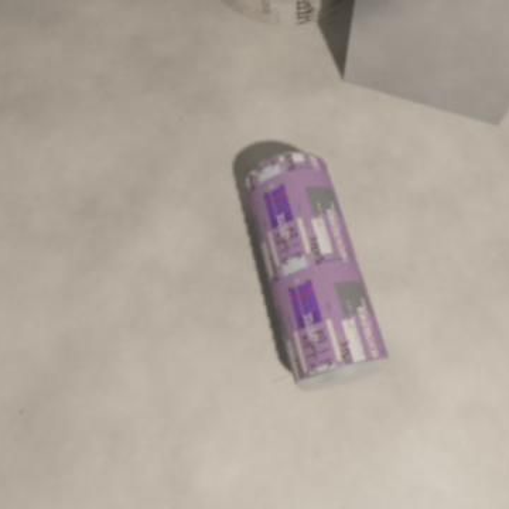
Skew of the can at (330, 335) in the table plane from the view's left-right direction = 77°
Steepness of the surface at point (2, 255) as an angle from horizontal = 0°
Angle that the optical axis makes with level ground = 69°
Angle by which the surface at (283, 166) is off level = 7°
